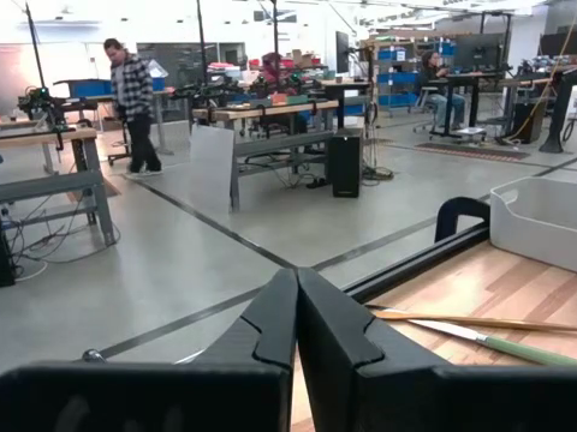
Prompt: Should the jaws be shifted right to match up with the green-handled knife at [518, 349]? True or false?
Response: true

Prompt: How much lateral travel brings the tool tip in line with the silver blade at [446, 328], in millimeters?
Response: right: 176

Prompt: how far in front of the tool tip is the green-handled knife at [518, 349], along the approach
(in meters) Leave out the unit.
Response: 0.195

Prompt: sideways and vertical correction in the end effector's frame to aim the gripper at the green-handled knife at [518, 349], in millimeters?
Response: right: 223, down: 177

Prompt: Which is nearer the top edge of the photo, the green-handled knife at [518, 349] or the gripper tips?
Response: the gripper tips

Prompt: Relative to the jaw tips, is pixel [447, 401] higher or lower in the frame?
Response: lower

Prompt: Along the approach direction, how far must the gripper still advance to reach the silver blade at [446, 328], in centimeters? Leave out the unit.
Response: 23.9

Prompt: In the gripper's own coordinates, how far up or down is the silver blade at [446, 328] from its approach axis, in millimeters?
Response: down: 184

